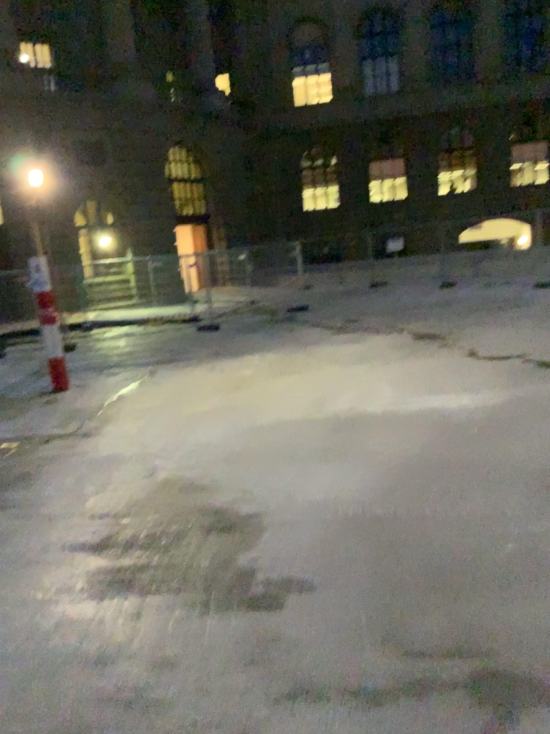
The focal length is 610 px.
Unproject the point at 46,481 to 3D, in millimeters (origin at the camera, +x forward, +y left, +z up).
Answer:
(4863, 1814, -976)

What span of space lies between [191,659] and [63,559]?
136 centimetres

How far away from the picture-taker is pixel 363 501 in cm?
396

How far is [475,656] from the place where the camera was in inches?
94.1

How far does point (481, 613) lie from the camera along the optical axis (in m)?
2.66

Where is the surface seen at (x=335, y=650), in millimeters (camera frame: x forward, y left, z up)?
(2514, -253, -1200)

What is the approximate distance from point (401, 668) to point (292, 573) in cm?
89

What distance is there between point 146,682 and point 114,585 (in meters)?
0.86

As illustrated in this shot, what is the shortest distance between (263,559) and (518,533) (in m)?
1.40

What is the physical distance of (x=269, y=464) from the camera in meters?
4.81

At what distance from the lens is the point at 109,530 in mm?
3906

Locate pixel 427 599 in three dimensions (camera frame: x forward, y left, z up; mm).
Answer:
(2814, -705, -1106)

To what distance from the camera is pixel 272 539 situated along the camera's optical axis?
3.57m

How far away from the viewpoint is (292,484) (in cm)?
436

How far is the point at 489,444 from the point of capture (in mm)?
4766

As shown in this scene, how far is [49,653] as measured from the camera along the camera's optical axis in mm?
2684
